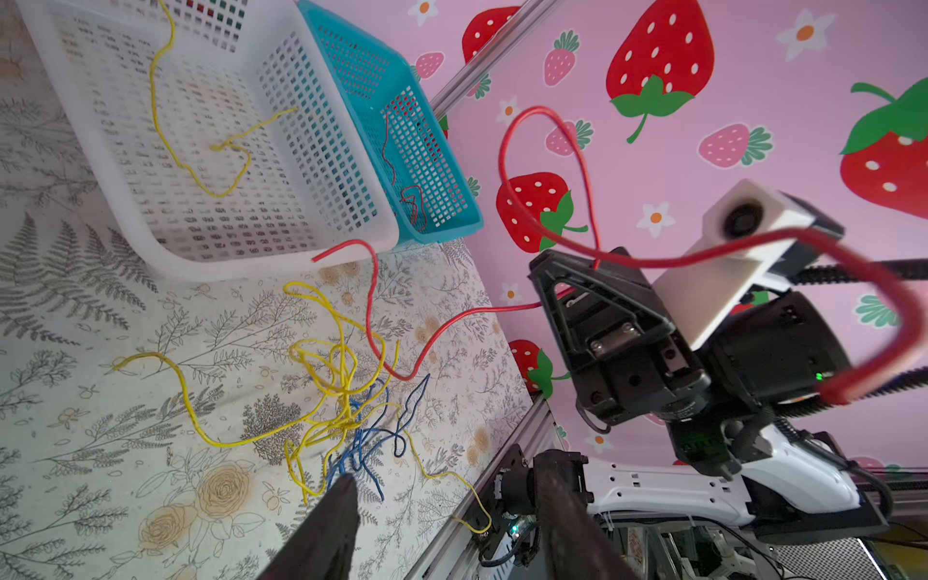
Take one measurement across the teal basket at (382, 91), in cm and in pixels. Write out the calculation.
Actual span ≈ 35.7 cm
Edge pixels: (354, 26), (445, 241)
Span in the image = √((445 − 354)² + (241 − 26)²) = 233 px
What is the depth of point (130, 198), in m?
0.21
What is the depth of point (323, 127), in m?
0.43
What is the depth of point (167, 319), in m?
0.29
